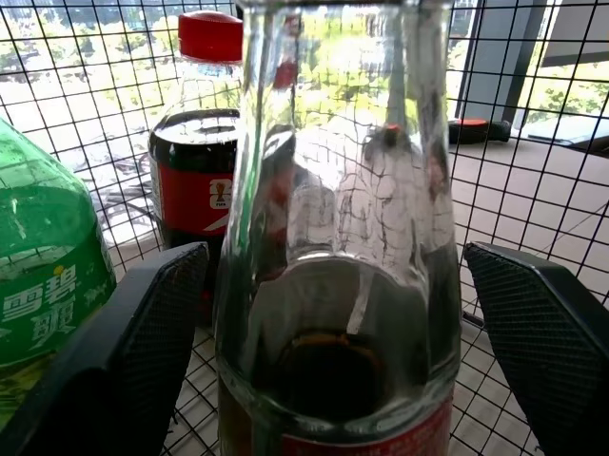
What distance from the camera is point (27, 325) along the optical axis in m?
0.11

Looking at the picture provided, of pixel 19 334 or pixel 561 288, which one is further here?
pixel 19 334

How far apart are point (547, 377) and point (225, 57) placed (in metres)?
0.16

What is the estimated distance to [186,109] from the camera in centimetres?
17.1

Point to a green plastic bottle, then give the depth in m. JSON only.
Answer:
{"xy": [43, 275], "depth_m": 0.110}

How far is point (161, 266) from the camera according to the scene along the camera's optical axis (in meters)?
0.08

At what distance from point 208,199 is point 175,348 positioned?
102 millimetres

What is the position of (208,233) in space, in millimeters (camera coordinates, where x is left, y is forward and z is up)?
(45, 174, -2)

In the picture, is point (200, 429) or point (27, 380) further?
point (200, 429)

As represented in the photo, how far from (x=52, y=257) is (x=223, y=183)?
0.07 metres

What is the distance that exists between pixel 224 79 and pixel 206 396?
0.493ft

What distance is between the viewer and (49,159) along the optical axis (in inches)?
4.92

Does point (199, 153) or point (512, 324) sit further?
point (199, 153)

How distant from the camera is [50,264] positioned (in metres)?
0.11

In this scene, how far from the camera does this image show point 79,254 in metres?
0.12

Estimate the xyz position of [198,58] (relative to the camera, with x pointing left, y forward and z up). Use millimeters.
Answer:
(46, 160, 73)

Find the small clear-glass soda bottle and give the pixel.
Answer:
(333, 237)

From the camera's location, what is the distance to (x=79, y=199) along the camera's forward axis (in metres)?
0.13

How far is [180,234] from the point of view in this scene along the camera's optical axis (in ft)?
0.58
